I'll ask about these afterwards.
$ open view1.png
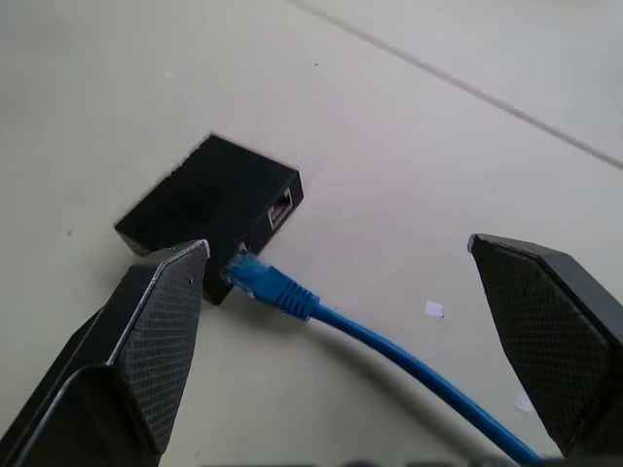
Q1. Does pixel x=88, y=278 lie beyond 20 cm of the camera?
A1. no

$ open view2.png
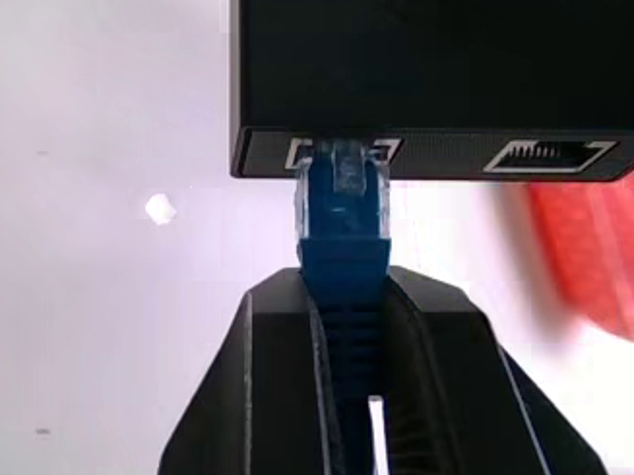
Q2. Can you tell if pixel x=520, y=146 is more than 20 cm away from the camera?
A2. no

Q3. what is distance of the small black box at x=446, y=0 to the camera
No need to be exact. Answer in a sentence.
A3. I'd estimate 10 cm.

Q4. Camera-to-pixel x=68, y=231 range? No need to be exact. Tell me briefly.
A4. 15 cm, roughly.

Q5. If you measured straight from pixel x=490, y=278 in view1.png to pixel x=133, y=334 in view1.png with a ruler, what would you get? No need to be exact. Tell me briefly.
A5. Roughly 8 cm.

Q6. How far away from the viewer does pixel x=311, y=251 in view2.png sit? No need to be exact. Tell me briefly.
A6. Close to 9 cm.

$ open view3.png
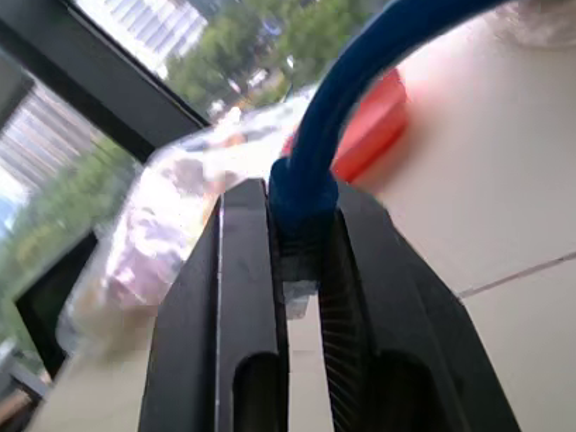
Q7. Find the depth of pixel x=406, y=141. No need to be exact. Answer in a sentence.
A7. That's 44 cm.

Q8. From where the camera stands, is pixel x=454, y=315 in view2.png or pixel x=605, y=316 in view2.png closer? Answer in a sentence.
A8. Pixel x=454, y=315 in view2.png sits closer.

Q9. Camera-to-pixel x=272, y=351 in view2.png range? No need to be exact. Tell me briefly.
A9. Somewhere near 7 cm.

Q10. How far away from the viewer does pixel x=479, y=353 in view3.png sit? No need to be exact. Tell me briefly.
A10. Maybe 7 cm.

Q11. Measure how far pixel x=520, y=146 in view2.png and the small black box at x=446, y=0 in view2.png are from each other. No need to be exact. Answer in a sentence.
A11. That's roughly 2 cm.

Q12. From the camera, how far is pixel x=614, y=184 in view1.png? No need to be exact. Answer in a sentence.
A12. I'd say 15 cm.

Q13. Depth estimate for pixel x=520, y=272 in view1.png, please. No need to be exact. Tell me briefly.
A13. 8 cm, roughly.

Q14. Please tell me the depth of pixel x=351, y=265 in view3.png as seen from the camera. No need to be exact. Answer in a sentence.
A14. I'd estimate 7 cm.

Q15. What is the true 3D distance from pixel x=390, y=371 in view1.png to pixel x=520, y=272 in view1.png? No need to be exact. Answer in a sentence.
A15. I'd say 6 cm.

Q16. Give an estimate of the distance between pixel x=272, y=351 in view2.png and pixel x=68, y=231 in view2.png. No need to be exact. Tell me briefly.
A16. About 9 cm.

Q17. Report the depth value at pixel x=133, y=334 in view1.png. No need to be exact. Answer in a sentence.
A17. It's about 6 cm away.

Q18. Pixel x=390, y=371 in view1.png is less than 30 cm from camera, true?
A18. yes

